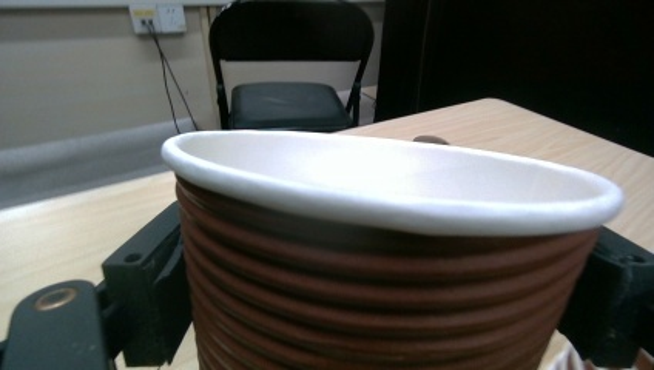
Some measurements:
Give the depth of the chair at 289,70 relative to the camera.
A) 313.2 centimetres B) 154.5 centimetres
B
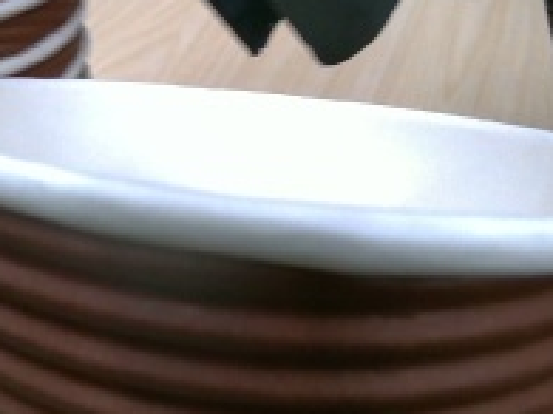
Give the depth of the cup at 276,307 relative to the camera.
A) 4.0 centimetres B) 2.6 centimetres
A
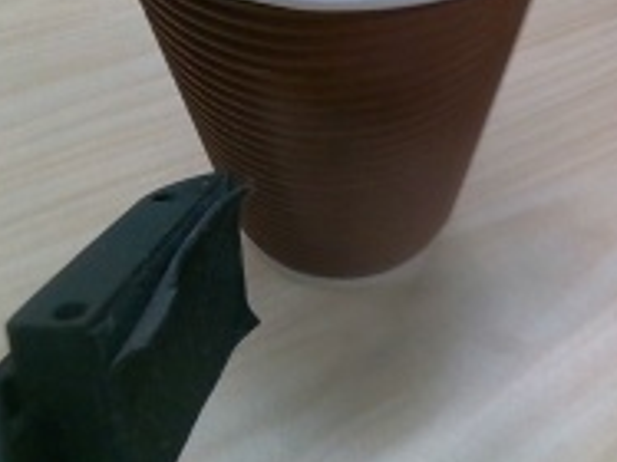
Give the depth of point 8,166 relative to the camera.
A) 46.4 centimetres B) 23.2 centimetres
B
